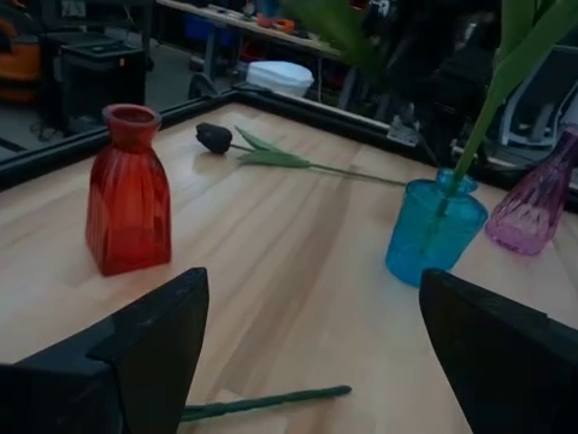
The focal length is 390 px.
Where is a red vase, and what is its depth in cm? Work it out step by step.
Pixel: (128, 215)
Edges: (128, 105), (128, 270)
Size in pixels = 270 − 105 = 165 px
Actual size ≈ 11.6 cm
Depth = focal length × actual size ÷ size in pixels = 390 × 11.6 ÷ 165 = 27.4 cm
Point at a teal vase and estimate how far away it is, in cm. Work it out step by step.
Pixel: (428, 245)
Edges: (399, 218), (471, 239)
Size in pixels = √((471 − 399)² + (239 − 218)²) = 75 px
Actual size ≈ 5.9 cm
Depth = focal length × actual size ÷ size in pixels = 390 × 5.9 ÷ 75 = 30.7 cm
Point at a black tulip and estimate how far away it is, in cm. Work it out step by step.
Pixel: (213, 134)
Edges: (197, 134), (231, 143)
Size in pixels = √((231 − 197)² + (143 − 134)²) = 35 px
Actual size ≈ 4.4 cm
Depth = focal length × actual size ÷ size in pixels = 390 × 4.4 ÷ 35 = 49.0 cm
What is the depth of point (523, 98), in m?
2.497
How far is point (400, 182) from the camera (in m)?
0.548
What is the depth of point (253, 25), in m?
2.733
